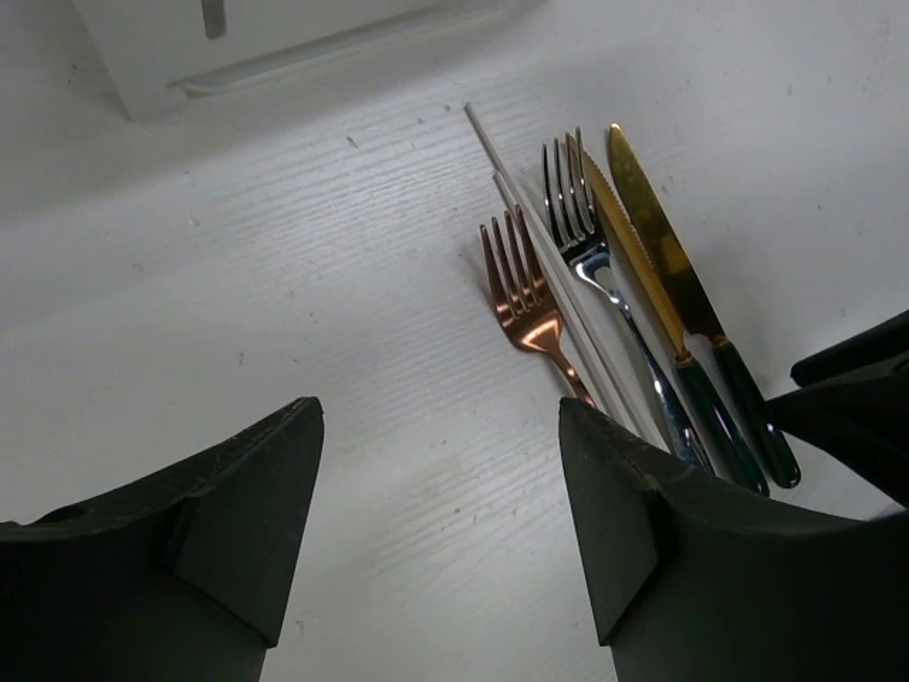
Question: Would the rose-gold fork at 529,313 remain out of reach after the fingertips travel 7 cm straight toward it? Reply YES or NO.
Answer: YES

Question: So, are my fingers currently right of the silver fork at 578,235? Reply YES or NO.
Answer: NO

